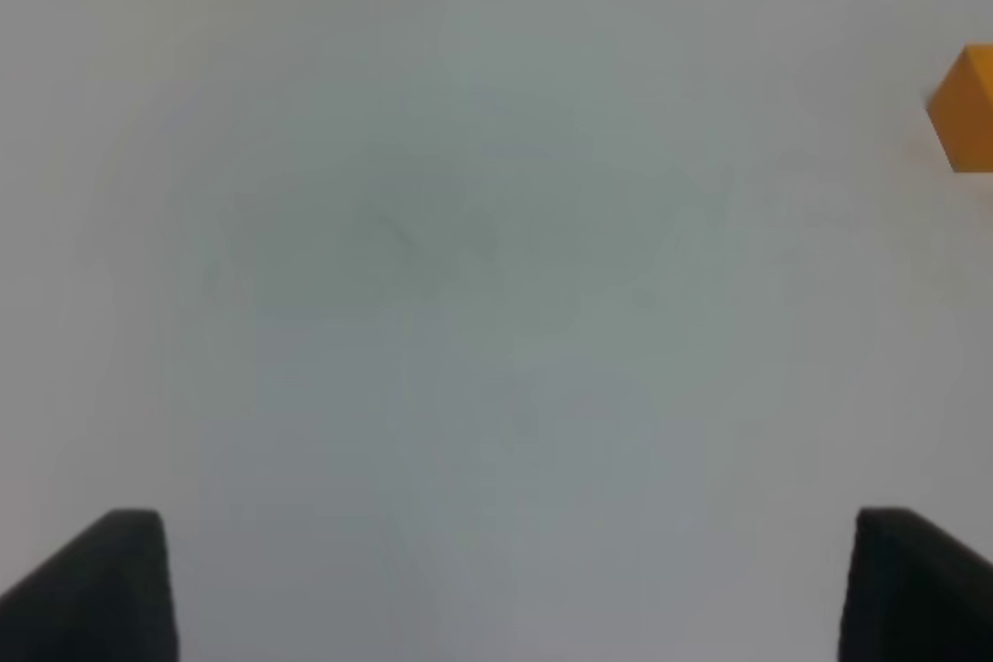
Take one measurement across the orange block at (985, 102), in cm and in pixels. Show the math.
Real size ~ 5.2 cm
Edge pixels: (985, 44), (985, 171)
Size in pixels = 171 - 44 = 127 px
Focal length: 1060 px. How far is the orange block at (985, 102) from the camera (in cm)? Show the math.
Depth = focal length * real size / size in pixels = 1060 * 5.2 / 127 = 43.4 cm
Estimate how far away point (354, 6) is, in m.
0.478
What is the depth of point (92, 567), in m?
0.102
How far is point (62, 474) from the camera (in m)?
0.332
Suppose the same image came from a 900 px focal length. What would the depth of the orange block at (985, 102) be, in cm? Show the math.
Depth = focal length * real size / size in pixels = 900 * 5.2 / 127 = 36.9 cm
